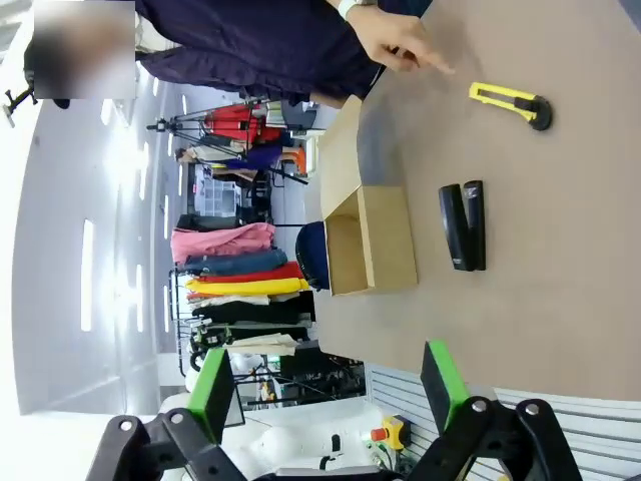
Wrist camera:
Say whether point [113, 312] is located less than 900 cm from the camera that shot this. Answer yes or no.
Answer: yes
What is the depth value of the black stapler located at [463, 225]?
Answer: ~44 cm
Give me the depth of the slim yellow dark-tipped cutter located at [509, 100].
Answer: ~37 cm
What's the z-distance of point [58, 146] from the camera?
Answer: ~239 cm
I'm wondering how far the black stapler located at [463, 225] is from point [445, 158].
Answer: ~13 cm
